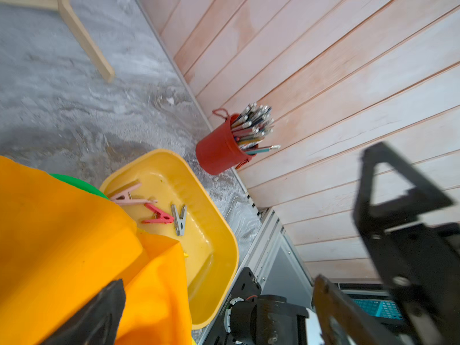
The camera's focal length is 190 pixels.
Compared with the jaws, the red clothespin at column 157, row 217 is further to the left in the image.
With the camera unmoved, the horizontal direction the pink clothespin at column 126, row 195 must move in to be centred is right.
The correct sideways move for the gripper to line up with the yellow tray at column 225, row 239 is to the right.
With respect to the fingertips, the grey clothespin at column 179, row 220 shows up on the left side of the frame.
